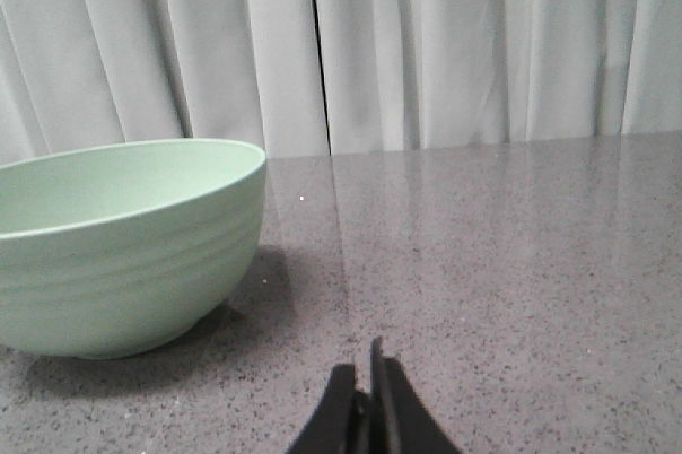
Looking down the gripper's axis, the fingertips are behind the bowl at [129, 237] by 132 millimeters.
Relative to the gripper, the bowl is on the left.
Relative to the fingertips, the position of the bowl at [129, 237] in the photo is higher.
